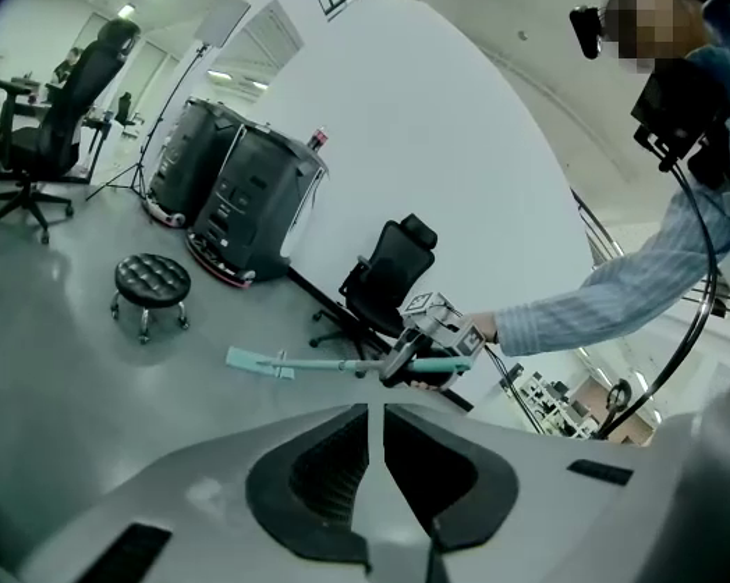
[request] does the spot at 229,337 sit further than 1.5 m away from the lens
True or false?
[reply] false
[request] does the spot at 461,412 sit further than 2.8 m away from the lens
True or false?
[reply] false
[request] does the spot at 439,116 sit further than 0.7 m away from the lens
True or false?
[reply] true
[request] does the spot at 498,401 sit further than 1.9 m away from the lens
True or false?
[reply] true
[request] does the spot at 378,162 sit further than 1.2 m away from the lens
True or false?
[reply] true
[request] does the spot at 461,148 sit further than 3.2 m away from the lens
True or false?
[reply] false
[request] Say the depth of the spot at 230,393. Report lengths in m.
[reply] 0.75
